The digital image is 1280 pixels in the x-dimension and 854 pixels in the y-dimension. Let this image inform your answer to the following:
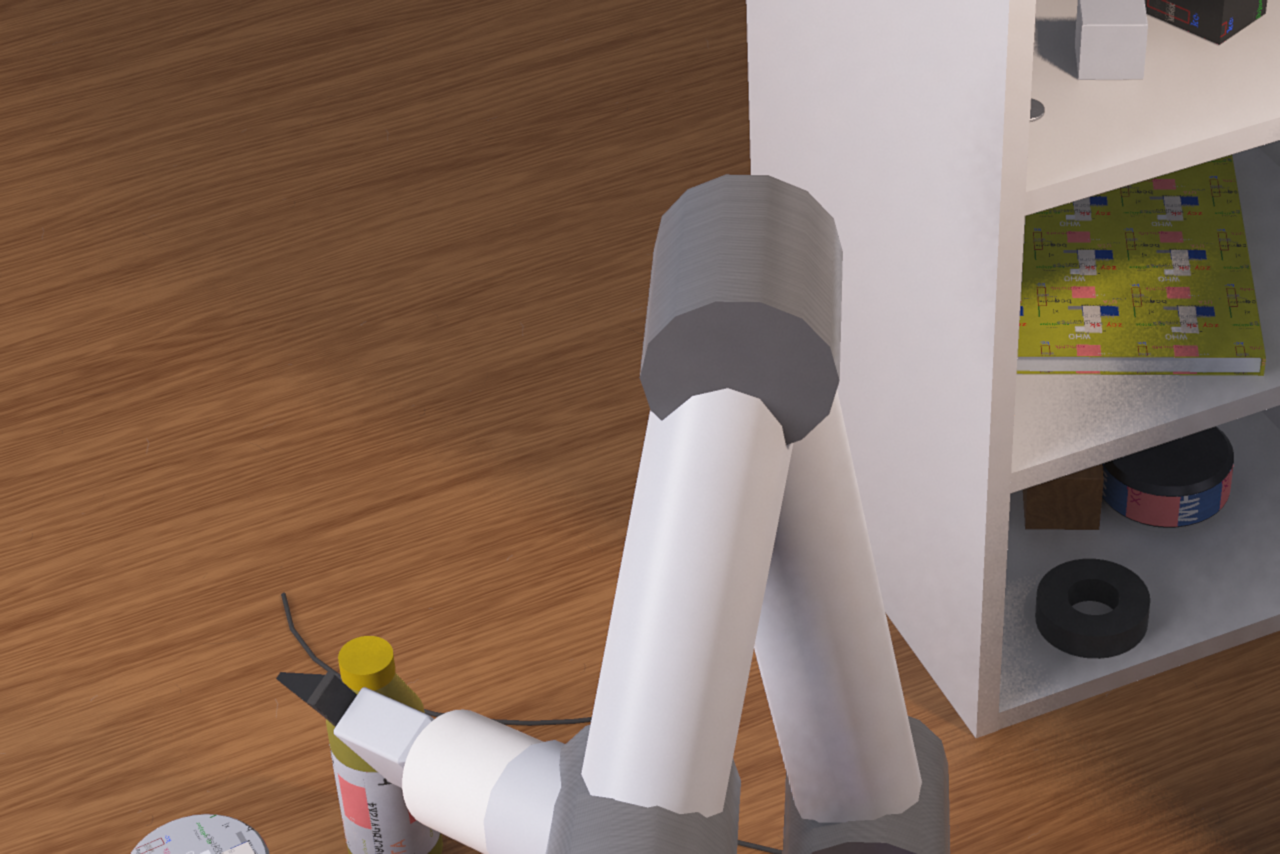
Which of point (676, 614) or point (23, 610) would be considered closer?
point (676, 614)

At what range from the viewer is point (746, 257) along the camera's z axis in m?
1.188

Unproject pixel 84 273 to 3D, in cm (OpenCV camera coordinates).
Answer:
(-41.2, -11.4, 204.8)

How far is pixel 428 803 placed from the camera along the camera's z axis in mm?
1300

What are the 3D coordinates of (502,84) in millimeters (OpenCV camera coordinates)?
(-110, -275, 2217)

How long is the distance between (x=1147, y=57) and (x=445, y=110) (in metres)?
0.825

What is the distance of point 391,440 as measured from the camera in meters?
1.884

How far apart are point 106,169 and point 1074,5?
0.903m

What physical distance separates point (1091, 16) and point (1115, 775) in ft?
1.485

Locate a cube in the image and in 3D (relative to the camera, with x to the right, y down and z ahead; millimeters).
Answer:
[1111, 39], at (249, -204, 1457)

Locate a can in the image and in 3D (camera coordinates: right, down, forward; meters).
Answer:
(1172, 480), at (0.336, 0.034, 1.741)

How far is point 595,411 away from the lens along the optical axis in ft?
6.225

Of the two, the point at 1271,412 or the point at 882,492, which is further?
the point at 1271,412

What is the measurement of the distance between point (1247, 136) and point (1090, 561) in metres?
0.362

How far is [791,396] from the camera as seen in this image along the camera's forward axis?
47.05 inches

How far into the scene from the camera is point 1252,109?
1.446 metres

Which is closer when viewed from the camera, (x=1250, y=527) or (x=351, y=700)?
(x=351, y=700)

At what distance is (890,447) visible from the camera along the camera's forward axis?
1.641 metres

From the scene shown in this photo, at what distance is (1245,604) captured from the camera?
67.03 inches
